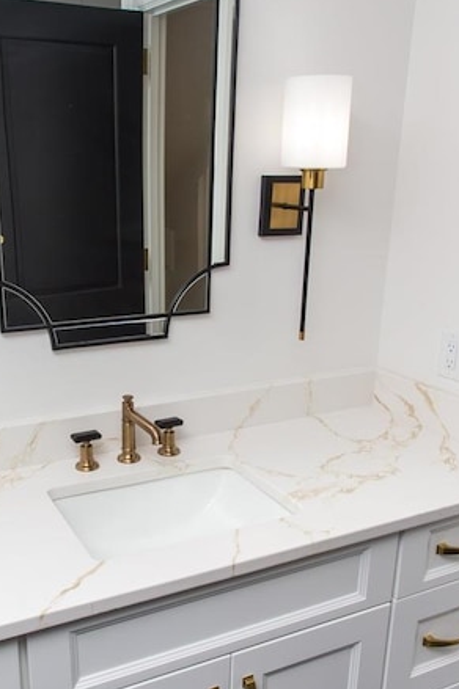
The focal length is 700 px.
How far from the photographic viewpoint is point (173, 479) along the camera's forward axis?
1.51 metres

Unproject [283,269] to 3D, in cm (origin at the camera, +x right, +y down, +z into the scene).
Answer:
(12, -18, 175)

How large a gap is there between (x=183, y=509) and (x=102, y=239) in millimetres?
607

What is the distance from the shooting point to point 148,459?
1538mm

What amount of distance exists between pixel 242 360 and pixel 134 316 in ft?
1.05

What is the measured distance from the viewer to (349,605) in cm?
133

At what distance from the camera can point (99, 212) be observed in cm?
147

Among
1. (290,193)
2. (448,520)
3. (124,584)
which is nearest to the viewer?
(124,584)

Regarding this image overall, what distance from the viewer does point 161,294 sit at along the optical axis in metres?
1.58

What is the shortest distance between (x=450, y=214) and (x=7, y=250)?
3.35 ft

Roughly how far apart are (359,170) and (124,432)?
2.84 ft

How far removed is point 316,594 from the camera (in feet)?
4.23

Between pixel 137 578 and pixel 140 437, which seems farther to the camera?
pixel 140 437

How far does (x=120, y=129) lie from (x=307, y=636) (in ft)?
3.48

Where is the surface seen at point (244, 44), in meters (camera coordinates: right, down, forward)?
(0.02, -0.64, 1.58)

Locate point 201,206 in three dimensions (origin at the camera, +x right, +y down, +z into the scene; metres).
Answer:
(-0.07, -0.30, 1.59)

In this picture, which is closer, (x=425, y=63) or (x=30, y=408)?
(x=30, y=408)

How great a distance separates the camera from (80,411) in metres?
1.54

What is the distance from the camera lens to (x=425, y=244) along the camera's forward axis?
1811 millimetres

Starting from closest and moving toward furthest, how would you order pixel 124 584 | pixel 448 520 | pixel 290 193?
1. pixel 124 584
2. pixel 448 520
3. pixel 290 193

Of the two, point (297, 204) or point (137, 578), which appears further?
point (297, 204)

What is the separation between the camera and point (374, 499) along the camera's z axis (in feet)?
4.56

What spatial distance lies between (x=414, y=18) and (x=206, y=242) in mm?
749
